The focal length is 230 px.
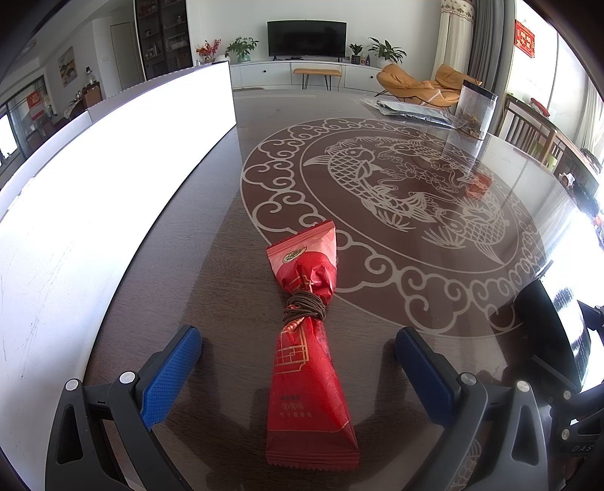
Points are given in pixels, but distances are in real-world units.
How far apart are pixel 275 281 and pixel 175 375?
0.254 feet

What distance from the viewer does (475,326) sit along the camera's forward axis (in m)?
0.11

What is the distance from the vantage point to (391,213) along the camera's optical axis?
0.17 m

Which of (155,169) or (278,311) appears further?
(155,169)

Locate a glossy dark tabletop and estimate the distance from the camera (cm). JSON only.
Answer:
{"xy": [211, 241], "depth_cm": 15.6}

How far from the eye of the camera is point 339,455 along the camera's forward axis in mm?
61

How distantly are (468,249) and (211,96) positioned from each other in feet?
0.99

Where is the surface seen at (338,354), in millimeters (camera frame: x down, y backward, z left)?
(47, -111, -21)

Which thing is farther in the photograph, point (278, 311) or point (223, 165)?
point (223, 165)

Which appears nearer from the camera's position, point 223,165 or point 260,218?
point 260,218

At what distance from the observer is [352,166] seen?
0.21m

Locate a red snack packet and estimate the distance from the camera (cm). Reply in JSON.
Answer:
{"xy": [308, 382], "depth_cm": 7.8}

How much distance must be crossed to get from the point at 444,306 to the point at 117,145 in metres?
0.24

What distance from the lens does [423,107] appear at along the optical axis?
367 mm

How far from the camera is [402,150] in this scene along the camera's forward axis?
0.24 m

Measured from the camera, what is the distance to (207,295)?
5.18 inches

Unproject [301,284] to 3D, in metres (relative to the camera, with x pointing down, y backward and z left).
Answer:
(0.011, -0.111, -0.003)

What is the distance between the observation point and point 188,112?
175 millimetres

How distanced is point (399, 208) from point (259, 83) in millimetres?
2862
